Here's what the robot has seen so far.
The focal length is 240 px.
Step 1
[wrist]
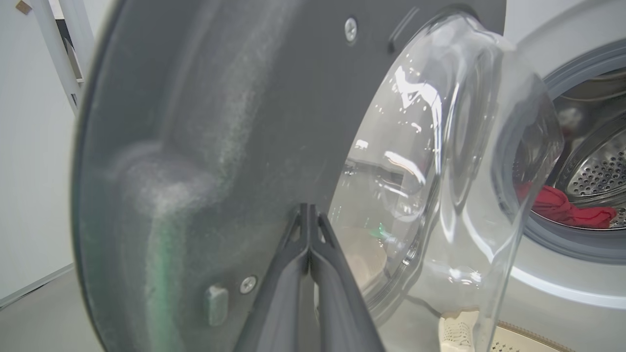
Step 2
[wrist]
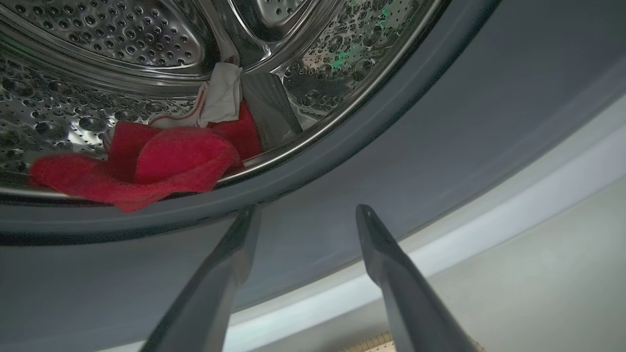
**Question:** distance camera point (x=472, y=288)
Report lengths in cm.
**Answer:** 38.3

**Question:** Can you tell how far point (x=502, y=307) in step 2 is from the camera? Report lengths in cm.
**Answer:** 36.3

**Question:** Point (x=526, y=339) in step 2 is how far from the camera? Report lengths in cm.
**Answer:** 33.7

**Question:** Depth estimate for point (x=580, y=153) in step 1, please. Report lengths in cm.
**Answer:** 36.1

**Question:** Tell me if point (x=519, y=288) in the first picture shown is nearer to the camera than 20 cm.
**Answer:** no

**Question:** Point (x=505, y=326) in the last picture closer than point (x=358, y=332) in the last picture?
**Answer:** no

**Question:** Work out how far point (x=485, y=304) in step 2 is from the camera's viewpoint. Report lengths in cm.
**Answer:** 36.9

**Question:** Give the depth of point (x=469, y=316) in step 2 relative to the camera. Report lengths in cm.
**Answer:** 36.3

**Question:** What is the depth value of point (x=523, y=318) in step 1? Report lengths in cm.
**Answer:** 42.7

